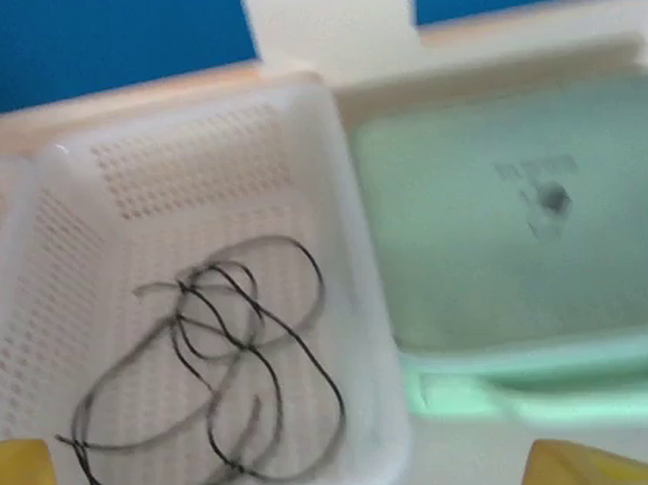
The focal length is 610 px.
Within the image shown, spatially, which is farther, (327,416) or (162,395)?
(162,395)

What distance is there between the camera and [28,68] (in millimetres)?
485

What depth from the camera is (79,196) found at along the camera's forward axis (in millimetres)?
528

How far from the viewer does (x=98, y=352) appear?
1.563ft

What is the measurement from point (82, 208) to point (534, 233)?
37.2 centimetres

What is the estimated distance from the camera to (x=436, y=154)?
0.45m

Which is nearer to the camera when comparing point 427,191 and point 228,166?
point 427,191

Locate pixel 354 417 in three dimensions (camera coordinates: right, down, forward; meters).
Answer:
(0.020, 0.119, 0.413)

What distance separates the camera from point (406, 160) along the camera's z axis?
44.7 centimetres

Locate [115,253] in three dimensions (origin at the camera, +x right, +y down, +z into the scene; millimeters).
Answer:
(-191, 10, 546)

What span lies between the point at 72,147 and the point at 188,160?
100 millimetres

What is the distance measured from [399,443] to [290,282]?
0.22m

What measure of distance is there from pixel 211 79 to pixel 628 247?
0.34 metres

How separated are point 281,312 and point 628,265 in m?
0.24

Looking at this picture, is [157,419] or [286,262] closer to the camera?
[157,419]

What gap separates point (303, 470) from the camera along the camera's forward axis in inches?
15.64

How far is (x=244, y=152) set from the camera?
1.754 ft

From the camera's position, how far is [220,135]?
0.52 metres

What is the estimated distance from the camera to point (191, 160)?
1.751 ft

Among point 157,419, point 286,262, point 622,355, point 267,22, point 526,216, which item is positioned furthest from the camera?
point 286,262

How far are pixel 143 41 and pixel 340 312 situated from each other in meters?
0.26

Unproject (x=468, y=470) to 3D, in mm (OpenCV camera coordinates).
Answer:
(91, 144, 388)

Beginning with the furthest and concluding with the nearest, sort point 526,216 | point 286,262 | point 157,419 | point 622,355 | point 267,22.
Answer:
1. point 286,262
2. point 267,22
3. point 157,419
4. point 526,216
5. point 622,355
